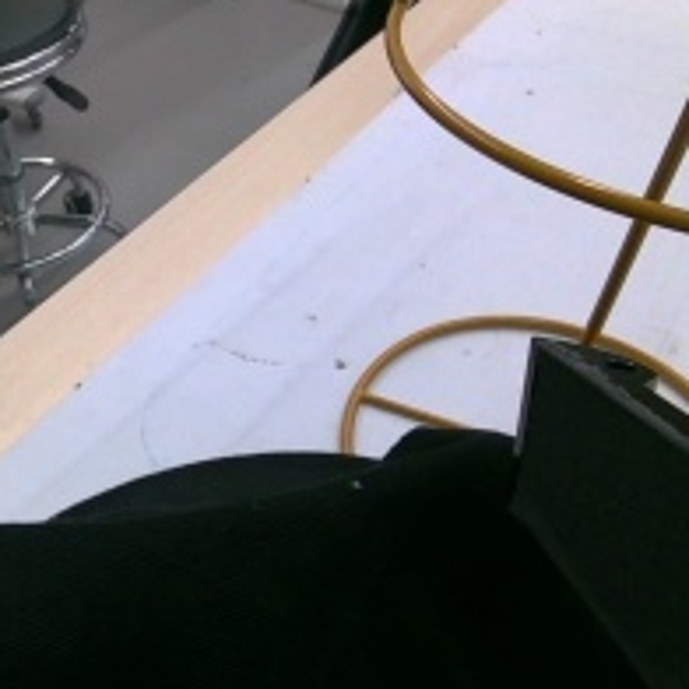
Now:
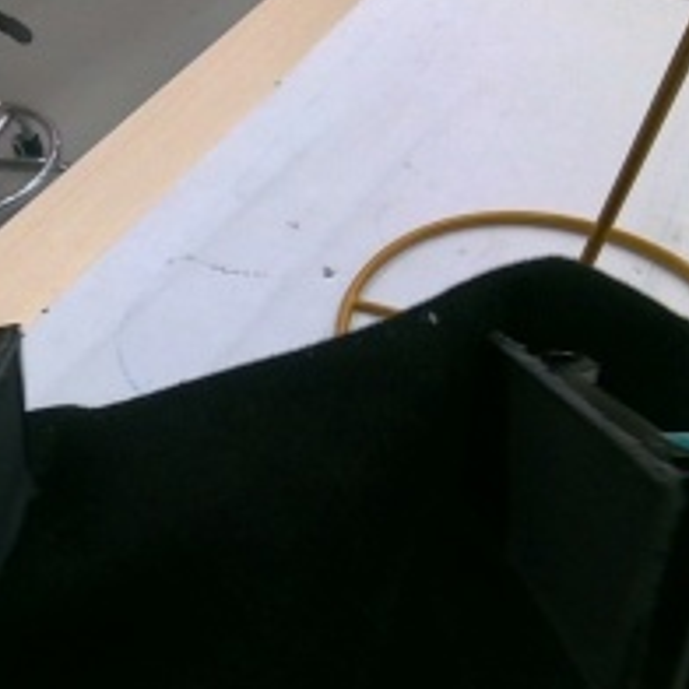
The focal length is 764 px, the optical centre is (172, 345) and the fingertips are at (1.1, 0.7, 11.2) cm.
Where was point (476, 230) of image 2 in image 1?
[482, 332]
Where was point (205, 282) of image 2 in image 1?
[225, 368]
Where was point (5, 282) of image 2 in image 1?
[44, 354]
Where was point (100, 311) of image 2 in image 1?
[128, 389]
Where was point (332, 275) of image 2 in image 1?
[343, 368]
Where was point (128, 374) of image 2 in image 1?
[149, 451]
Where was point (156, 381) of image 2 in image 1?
[173, 459]
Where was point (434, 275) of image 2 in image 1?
[437, 374]
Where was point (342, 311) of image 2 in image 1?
[350, 404]
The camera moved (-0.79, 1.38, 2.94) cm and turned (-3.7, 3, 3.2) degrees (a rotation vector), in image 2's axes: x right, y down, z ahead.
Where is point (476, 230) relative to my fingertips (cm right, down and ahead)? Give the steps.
In image 1: (482, 332)
Lens distortion: small
Corrected for the turn = (482, 332) rotated by (3.7, -3, -3.2) degrees = (435, 267)
Disparity in x = 435 - 476 = -41 px
Pixels from centre = 435 - 172 = 263 px
Depth = (focal length · move right - pixels from centre · move ahead) / disparity = (764 · (-0.79) - 263 · 2.94) / (-41) = (-603.56 - 773.22) / (-41) = -1376.78 / (-41) = 33.6 cm
Right of the camera = (x - centre x) · depth / focal length = (476 - 172) · 33.6 / 764 = 13.4 cm
Down from the camera = (y - centre y) · depth / focal length = (230 - 345) · 33.6 / 764 = -5.1 cm
From the fingertips = (right, down, depth) - fingertips = (13.4, -5.1, 33.6) - (1.1, 0.7, 11.2) = (12.3, -5.8, 22.4) cm
If I closed now, would that point be between the fingertips? no
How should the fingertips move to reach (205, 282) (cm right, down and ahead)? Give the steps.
In image 1: (225, 368)
Lens distortion: small
Corrected for the turn = (225, 368) rotated by (3.7, -3, -3.2) degrees = (185, 317)
Disparity in y = 317 - 282 = 35 px
Pixels from centre = 317 - 345 = -28 px
Depth = (focal length · move down - pixels from centre · move ahead) / disparity = (764 · 1.38 - (-28) · 2.94) / 35 = (1054.32 - (-82.32)) / 35 = 1136.64 / 35 = 32.5 cm
Right of the camera = (x - centre x) · depth / focal length = (205 - 172) · 32.5 / 764 = 1.4 cm
Down from the camera = (y - centre y) · depth / focal length = (282 - 345) · 32.5 / 764 = -2.7 cm
From the fingertips = (right, down, depth) - fingertips = (1.4, -2.7, 32.5) - (1.1, 0.7, 11.2) = (0.3, -3.4, 21.3) cm
If I closed now, would that point be between the fingertips? no
